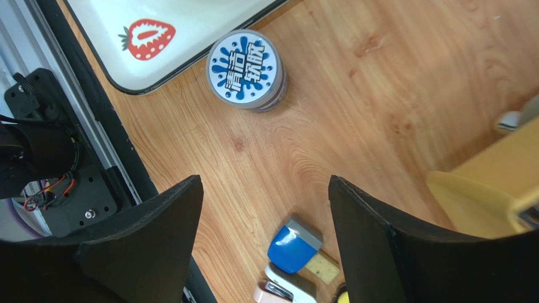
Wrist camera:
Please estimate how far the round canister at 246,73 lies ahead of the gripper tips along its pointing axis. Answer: Roughly 11.2 cm ahead of the tips.
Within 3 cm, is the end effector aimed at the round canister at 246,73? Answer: Yes
